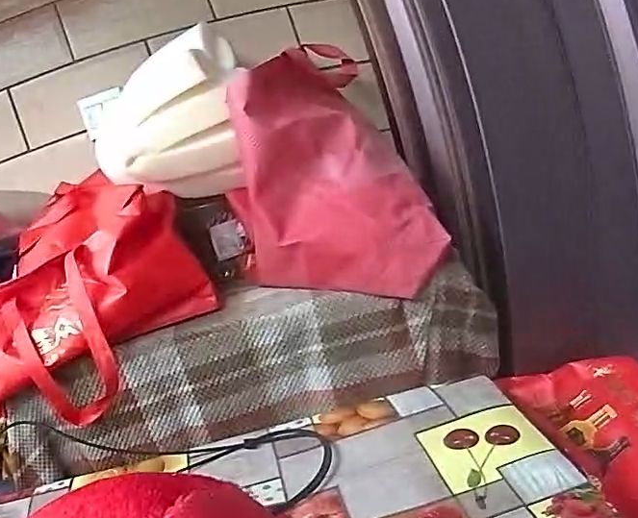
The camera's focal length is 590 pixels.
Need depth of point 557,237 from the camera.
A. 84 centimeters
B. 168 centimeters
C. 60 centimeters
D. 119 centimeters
A
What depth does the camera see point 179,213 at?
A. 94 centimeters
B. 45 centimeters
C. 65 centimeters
A
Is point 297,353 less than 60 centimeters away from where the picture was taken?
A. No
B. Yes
A
